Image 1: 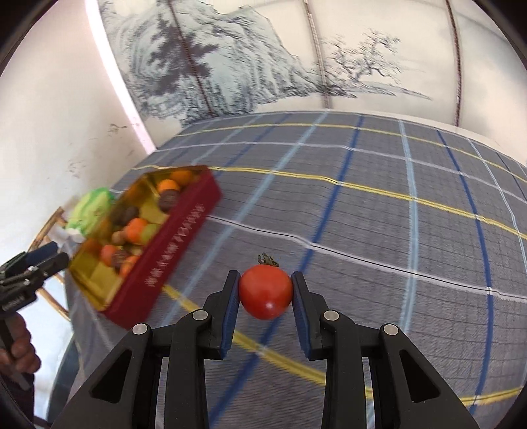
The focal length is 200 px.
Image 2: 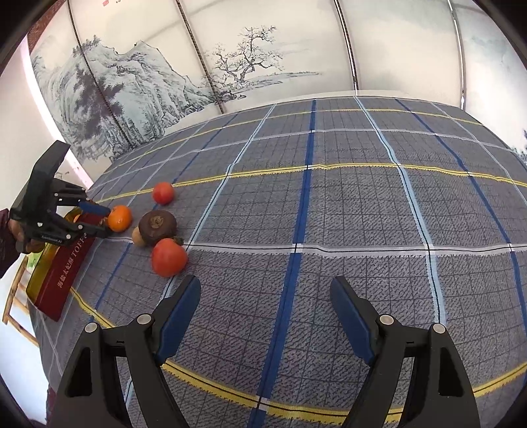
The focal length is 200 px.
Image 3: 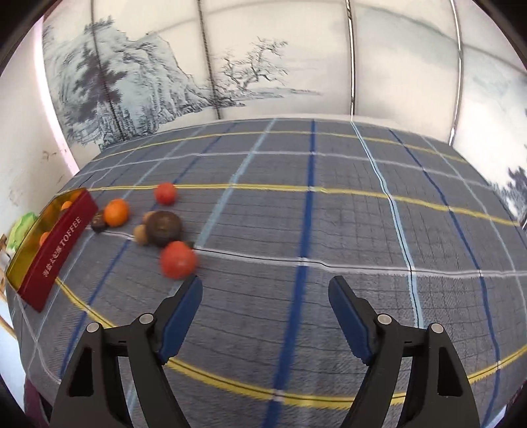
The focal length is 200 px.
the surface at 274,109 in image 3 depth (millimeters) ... 639
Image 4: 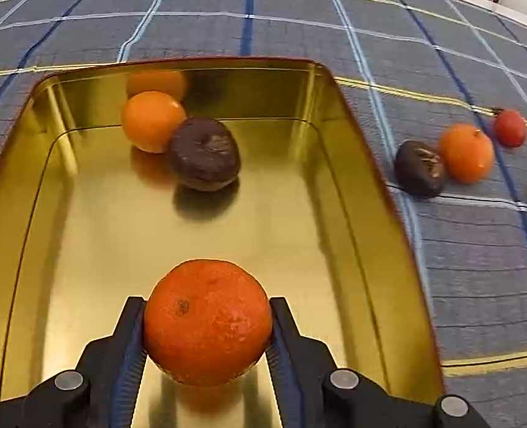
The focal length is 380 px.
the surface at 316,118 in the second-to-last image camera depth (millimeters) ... 487
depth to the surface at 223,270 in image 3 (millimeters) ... 174
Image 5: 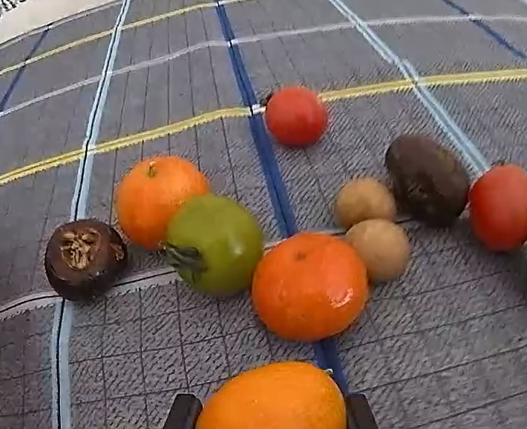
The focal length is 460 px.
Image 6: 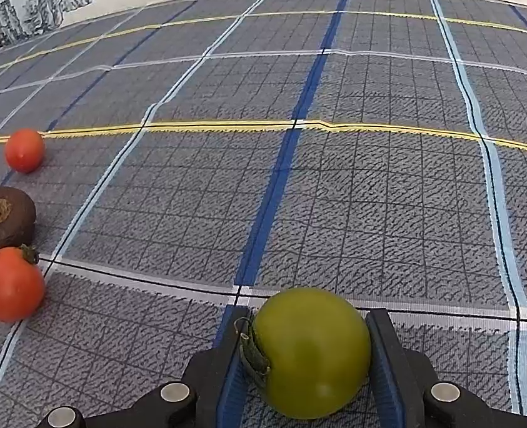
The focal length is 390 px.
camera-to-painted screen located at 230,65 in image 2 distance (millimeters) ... 538
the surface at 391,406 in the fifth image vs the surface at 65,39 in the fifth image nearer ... surface at 391,406 in the fifth image
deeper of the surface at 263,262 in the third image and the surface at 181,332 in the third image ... surface at 263,262 in the third image
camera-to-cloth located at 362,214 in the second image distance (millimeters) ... 153
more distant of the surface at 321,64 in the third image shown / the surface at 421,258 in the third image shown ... surface at 321,64 in the third image shown
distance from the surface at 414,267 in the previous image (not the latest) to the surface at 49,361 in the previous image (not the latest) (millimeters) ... 168
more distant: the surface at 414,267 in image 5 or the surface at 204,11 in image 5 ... surface at 204,11 in image 5
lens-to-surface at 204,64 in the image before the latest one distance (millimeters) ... 345
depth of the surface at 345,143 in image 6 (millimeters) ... 196
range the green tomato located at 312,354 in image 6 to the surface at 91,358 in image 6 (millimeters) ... 93
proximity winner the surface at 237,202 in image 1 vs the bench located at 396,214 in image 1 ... bench located at 396,214 in image 1
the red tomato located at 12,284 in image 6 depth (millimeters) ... 138
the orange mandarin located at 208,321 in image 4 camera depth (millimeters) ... 94
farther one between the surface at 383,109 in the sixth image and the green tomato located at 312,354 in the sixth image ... surface at 383,109 in the sixth image
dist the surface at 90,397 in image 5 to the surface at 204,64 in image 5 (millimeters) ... 262
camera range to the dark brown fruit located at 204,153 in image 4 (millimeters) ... 191
